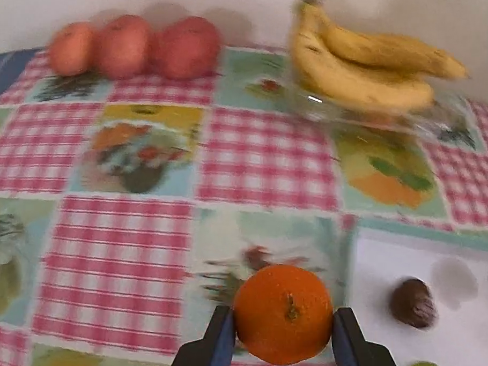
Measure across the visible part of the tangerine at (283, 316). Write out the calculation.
Actual span: about 3.8 cm
Edge pixels: (277, 264), (289, 364)
Span in the image = sqrt((289 - 277)^2 + (364 - 264)^2) = 101 px
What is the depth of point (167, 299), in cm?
22.6
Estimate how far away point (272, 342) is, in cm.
11.1
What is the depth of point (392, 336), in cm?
23.6
